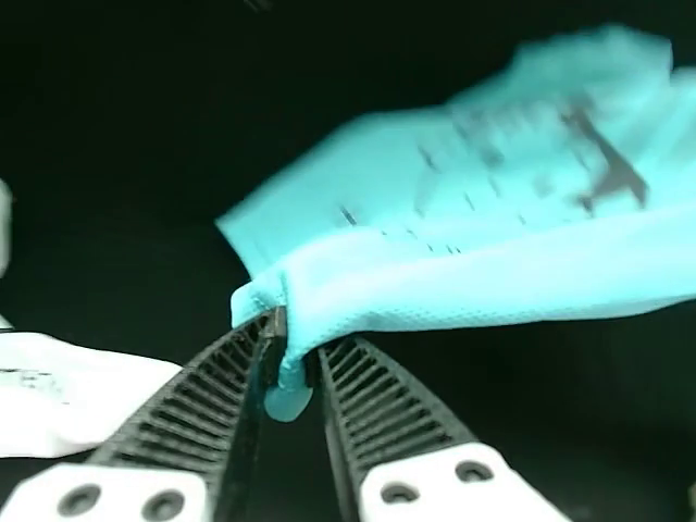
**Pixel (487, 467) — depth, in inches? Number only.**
3.1

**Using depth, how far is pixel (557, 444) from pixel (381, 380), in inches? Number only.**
9.5

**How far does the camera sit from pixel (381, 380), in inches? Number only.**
4.1

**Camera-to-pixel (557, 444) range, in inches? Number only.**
11.7

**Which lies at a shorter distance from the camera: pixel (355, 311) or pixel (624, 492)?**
pixel (355, 311)

